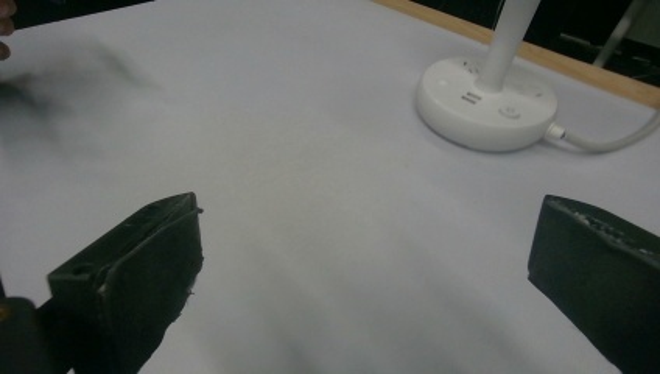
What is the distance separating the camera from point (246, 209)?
0.783 feet

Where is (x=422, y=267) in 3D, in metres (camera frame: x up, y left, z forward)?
(-0.050, -0.058, 0.210)

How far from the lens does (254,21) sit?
45.5 centimetres

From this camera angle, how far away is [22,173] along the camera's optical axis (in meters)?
0.257

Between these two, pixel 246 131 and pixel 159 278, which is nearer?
pixel 159 278

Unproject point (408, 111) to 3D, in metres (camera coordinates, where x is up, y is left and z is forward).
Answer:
(0.071, -0.075, 0.321)

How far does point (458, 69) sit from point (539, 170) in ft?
0.389

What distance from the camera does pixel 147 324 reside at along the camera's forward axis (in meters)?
0.061

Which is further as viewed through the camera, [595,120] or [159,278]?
[595,120]

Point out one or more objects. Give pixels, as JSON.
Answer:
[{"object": "white cable", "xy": [615, 145]}]

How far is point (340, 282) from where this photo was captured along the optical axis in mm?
202

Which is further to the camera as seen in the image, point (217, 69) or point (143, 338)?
point (217, 69)

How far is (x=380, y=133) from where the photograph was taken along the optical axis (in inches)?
11.73

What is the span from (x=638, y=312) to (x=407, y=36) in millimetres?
430

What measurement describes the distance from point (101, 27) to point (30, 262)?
354 mm

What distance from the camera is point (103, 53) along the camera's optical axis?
0.386 meters

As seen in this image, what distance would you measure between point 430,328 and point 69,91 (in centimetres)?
38.8

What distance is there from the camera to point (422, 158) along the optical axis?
0.277 m
